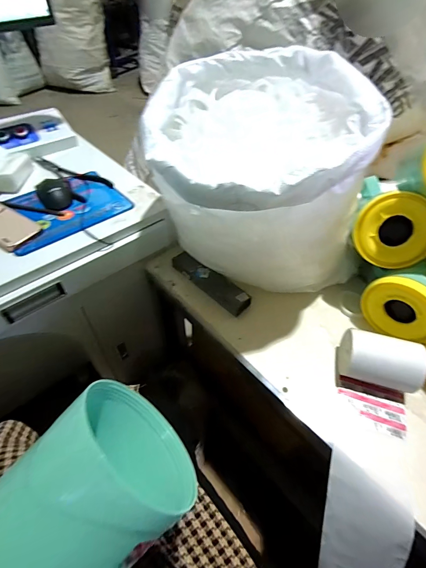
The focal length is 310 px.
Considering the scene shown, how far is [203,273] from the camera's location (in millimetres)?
655

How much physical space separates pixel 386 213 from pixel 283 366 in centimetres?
32.0

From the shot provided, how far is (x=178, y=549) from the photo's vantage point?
36.7cm

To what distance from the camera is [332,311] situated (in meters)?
0.629

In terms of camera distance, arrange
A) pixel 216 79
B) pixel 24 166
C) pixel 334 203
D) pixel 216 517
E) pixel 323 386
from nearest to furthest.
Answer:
1. pixel 216 517
2. pixel 334 203
3. pixel 323 386
4. pixel 216 79
5. pixel 24 166

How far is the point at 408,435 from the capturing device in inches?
18.69

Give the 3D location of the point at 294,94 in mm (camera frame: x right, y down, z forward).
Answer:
(133, -311, 503)

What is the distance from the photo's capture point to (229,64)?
562 millimetres

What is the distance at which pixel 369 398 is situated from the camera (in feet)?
1.694

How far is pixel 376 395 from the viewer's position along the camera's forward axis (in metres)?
0.519

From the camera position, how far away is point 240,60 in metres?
0.554

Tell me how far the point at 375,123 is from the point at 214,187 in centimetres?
22.8

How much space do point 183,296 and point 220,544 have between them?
1.346 feet

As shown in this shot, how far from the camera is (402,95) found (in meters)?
0.718

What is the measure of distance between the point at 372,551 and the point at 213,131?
67.2 centimetres

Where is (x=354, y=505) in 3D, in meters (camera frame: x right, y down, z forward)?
(0.200, 0.314, 0.436)

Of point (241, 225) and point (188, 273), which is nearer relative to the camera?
point (241, 225)

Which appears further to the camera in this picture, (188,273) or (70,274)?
(188,273)

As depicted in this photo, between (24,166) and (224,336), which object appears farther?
(24,166)

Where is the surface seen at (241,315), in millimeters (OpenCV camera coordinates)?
(58, 65, 625)

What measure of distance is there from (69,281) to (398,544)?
25.85 inches

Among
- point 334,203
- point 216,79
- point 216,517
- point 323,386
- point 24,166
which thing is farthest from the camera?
point 24,166

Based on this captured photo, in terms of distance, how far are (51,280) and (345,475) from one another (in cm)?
58.0
